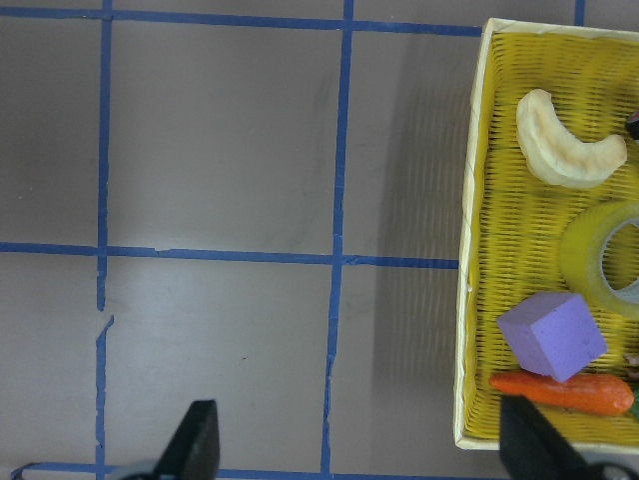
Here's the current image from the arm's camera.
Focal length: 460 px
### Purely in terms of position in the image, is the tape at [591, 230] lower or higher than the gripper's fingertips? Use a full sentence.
In the image, the tape at [591, 230] appears higher than the gripper's fingertips.

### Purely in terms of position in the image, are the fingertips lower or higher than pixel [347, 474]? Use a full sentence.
The fingertips are higher in the image.

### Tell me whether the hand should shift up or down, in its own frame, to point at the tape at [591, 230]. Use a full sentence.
To aim directly at the tape at [591, 230], the end effector must shift, in its own frame, up.

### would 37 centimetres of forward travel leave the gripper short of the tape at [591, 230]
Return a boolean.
False

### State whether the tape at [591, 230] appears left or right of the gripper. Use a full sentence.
The tape at [591, 230] is positioned to the gripper's right.

